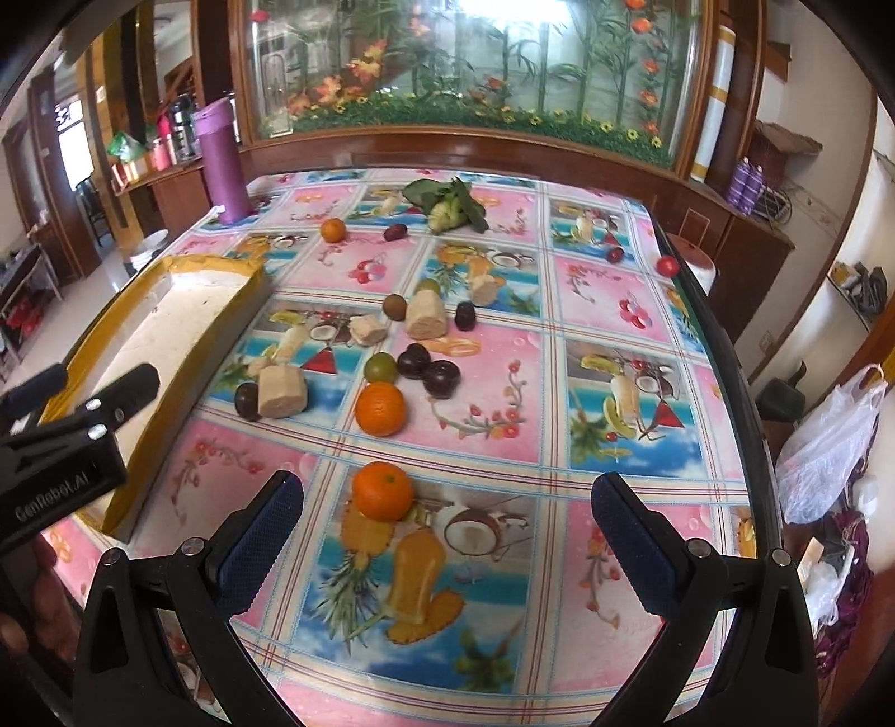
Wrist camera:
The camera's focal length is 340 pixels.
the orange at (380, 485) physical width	4 cm
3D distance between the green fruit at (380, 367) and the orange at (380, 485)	9 cm
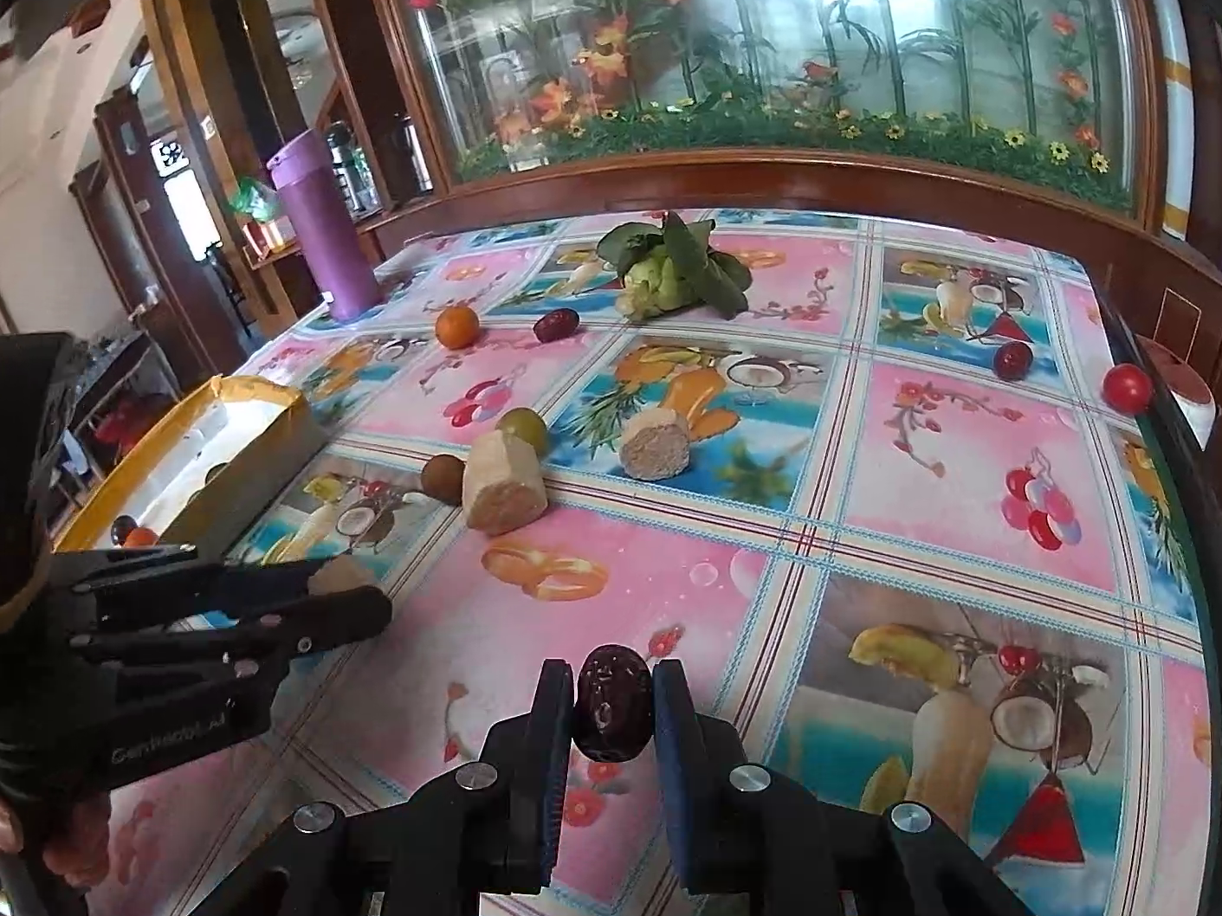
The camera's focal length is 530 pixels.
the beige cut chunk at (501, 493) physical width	3 cm
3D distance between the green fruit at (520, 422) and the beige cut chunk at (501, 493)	5 cm
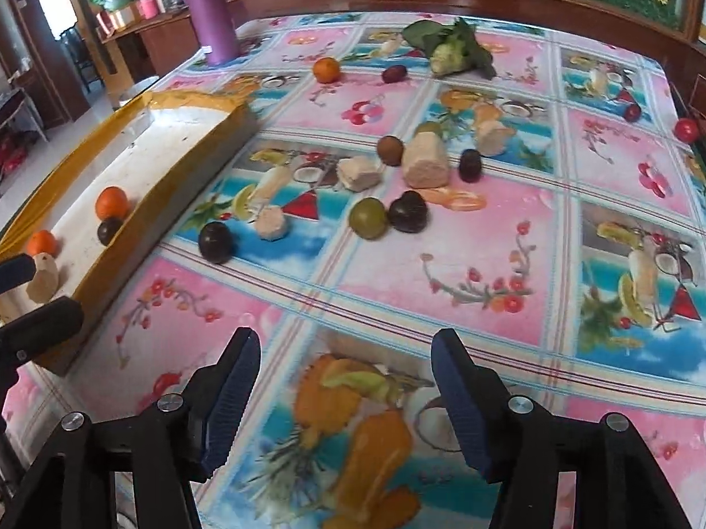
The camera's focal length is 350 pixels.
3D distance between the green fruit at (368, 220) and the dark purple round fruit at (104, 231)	22 cm
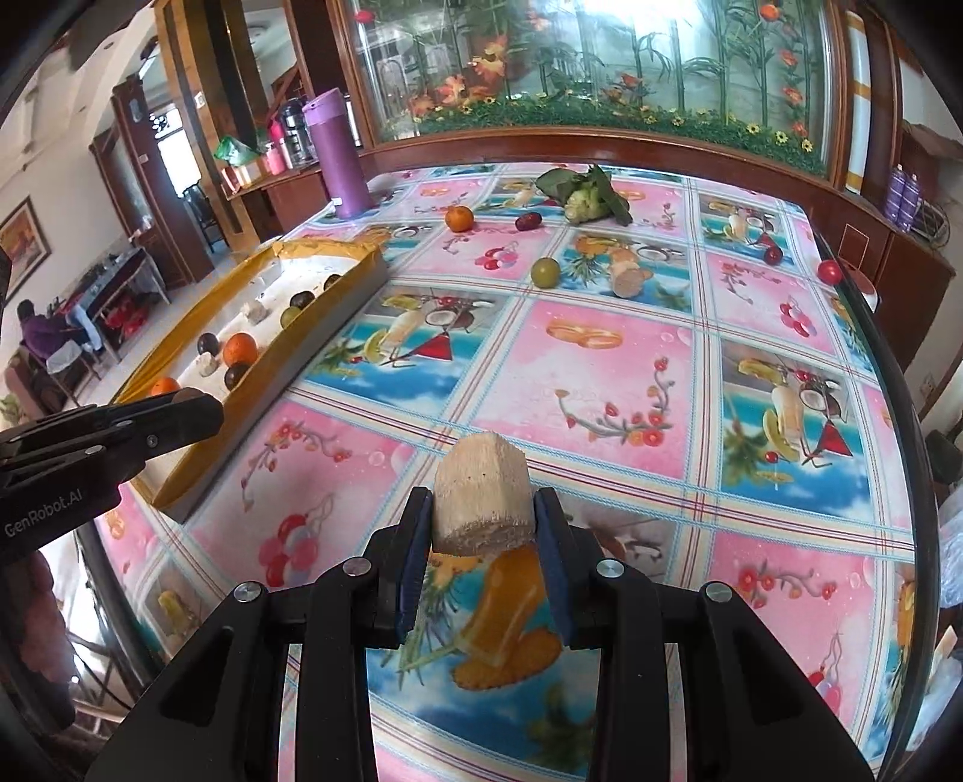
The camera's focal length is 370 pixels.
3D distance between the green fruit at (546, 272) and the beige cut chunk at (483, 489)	22 cm
